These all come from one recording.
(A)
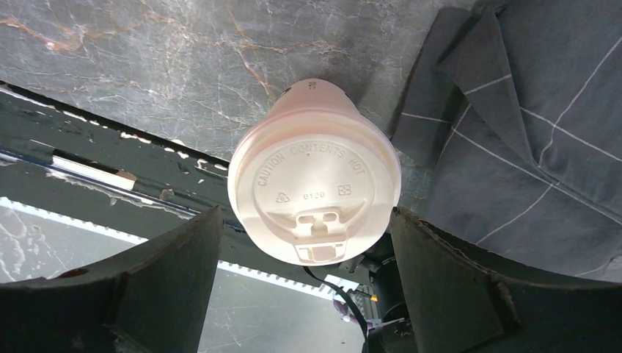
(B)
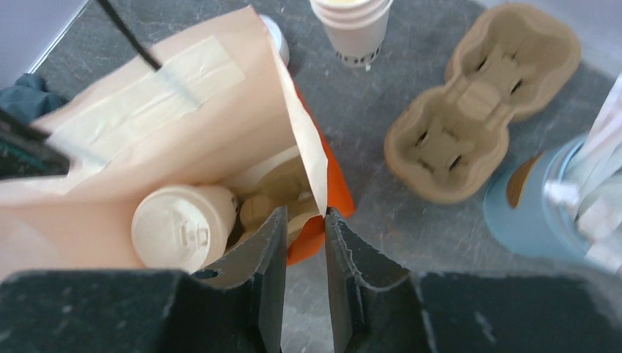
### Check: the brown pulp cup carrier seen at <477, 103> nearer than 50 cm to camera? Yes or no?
Yes

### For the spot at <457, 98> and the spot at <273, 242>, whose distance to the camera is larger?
spot at <457, 98>

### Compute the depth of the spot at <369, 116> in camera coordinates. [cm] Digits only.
41.0

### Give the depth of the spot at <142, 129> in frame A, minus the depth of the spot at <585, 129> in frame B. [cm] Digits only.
-9.0

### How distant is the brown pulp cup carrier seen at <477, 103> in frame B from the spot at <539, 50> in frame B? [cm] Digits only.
9.3

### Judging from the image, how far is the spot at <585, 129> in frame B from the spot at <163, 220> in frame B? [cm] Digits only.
45.8

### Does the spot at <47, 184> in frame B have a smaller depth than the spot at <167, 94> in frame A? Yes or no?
Yes

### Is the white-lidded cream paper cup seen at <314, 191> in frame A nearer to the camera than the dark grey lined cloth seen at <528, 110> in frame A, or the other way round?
white-lidded cream paper cup

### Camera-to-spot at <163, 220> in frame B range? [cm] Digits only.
28.2

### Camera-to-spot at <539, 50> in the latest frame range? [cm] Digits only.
32.6

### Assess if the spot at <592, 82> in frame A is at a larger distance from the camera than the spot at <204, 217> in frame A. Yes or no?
Yes

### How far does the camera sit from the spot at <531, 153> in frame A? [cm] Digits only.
20.7

